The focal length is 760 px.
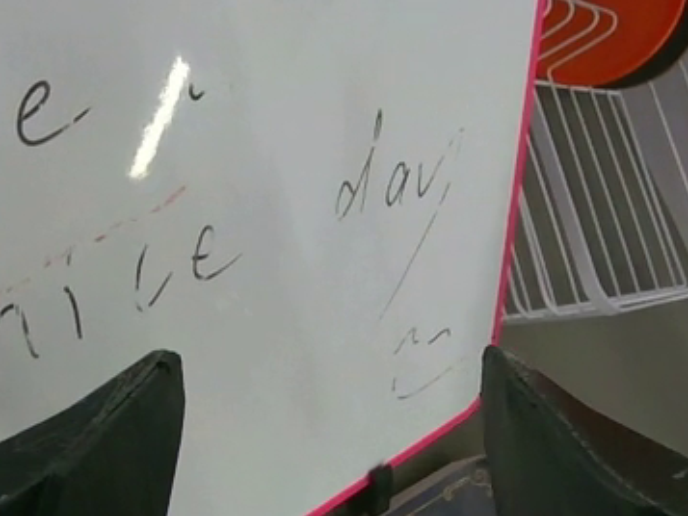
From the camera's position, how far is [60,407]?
246 millimetres

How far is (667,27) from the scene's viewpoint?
60.0cm

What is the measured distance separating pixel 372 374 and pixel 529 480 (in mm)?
261

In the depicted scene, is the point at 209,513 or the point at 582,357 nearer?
the point at 209,513

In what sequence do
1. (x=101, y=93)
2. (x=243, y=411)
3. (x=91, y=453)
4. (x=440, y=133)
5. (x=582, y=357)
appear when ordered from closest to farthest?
(x=91, y=453)
(x=101, y=93)
(x=243, y=411)
(x=440, y=133)
(x=582, y=357)

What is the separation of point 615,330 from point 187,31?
1.618 ft

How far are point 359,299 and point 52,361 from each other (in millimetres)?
146

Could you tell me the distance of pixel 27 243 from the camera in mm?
219

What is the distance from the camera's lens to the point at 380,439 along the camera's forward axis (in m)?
0.396

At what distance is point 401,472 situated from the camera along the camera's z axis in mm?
444

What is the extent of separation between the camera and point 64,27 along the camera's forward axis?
0.680ft

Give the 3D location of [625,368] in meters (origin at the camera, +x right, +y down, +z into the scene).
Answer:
(0.228, 0.090, 0.615)

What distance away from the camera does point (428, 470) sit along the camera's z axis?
1.509ft

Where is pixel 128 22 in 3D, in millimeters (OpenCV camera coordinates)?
(-64, -70, 221)

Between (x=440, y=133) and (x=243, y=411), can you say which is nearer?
(x=243, y=411)

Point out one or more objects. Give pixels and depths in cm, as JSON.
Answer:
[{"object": "whiteboard", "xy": [85, 97], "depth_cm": 21.8}]

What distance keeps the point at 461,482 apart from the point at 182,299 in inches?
9.74

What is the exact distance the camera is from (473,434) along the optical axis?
0.489 m
